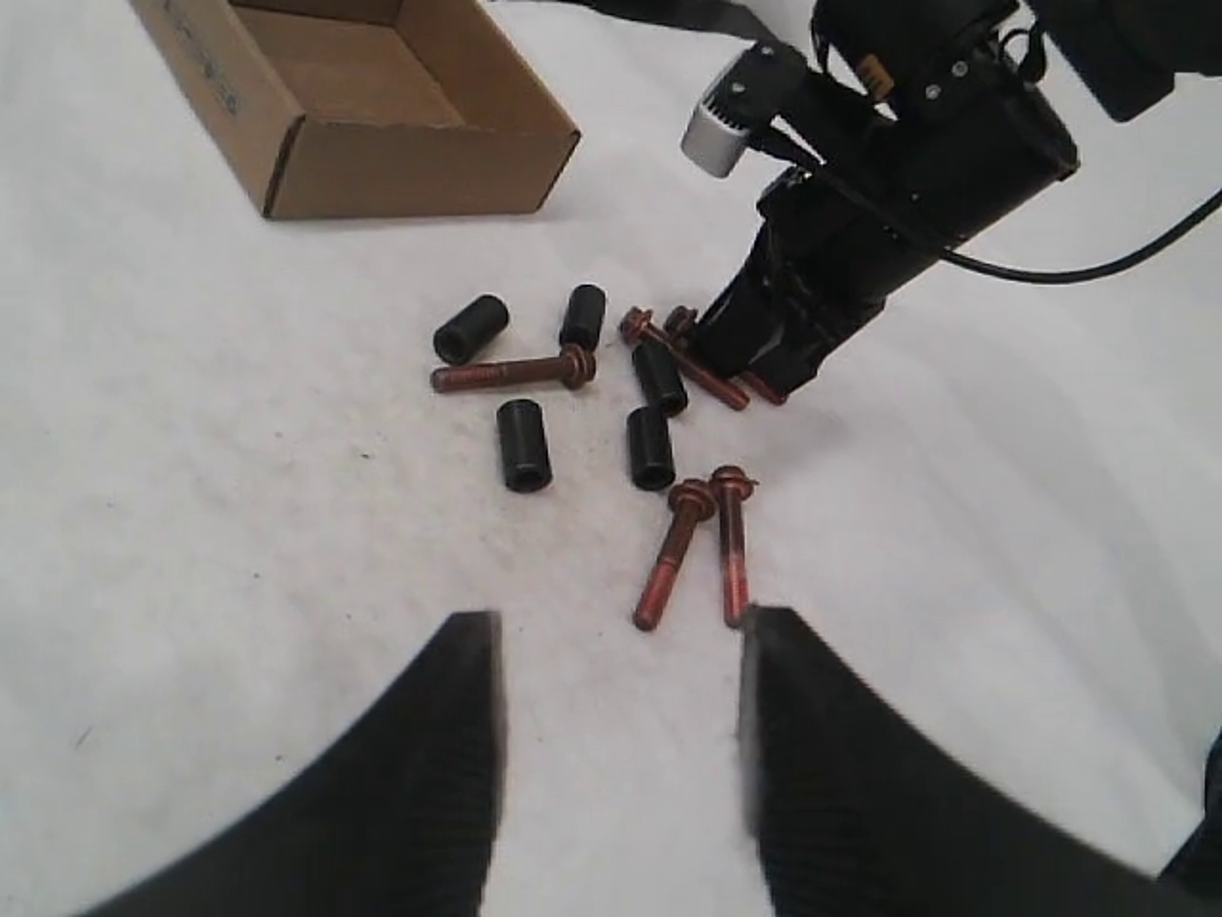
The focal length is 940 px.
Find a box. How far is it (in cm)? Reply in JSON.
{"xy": [422, 167], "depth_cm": 40.8}
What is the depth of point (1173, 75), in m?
0.306
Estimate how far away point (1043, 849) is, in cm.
6.8
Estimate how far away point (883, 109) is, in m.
0.362
